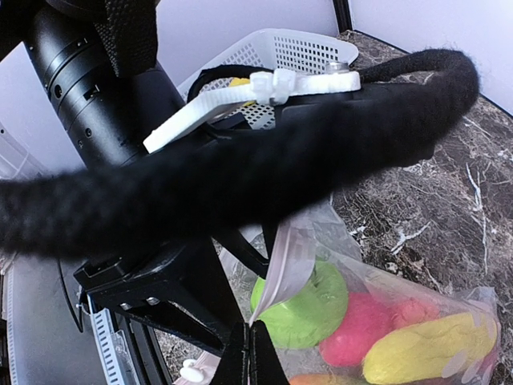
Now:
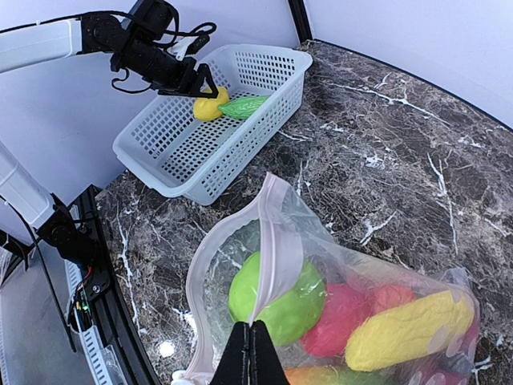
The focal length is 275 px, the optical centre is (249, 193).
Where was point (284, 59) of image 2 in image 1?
[328, 49]
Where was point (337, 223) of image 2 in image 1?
[370, 227]
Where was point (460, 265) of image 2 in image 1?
[488, 285]
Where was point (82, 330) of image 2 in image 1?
[94, 311]
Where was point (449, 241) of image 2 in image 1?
[480, 259]
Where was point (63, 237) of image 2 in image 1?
moved
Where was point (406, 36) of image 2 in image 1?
[452, 37]
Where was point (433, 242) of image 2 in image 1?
[464, 259]
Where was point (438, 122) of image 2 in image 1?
[479, 131]
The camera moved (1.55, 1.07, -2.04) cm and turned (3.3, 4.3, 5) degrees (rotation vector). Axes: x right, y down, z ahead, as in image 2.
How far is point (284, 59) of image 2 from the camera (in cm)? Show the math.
In image 1: (328, 49)
Lens distortion: too large to triangulate
Depth ≈ 48.0 cm
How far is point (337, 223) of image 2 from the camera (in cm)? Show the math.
In image 1: (370, 227)
Lens distortion: too large to triangulate
Depth ≈ 36.7 cm
